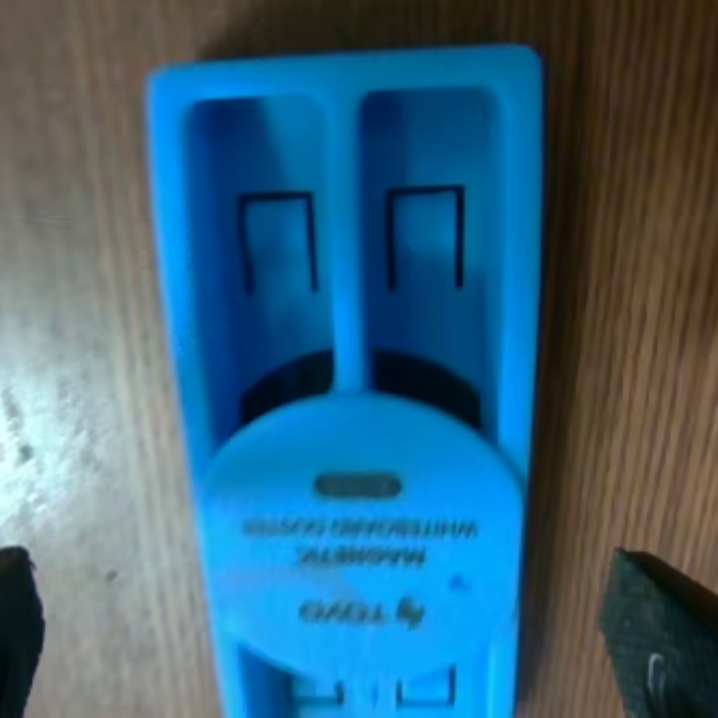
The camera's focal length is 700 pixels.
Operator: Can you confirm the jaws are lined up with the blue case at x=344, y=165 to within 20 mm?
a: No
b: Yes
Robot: a
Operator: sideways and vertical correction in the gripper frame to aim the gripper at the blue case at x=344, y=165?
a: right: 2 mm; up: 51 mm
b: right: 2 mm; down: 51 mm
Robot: a
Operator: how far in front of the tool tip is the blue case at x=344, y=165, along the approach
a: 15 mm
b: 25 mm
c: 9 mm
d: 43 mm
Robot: b
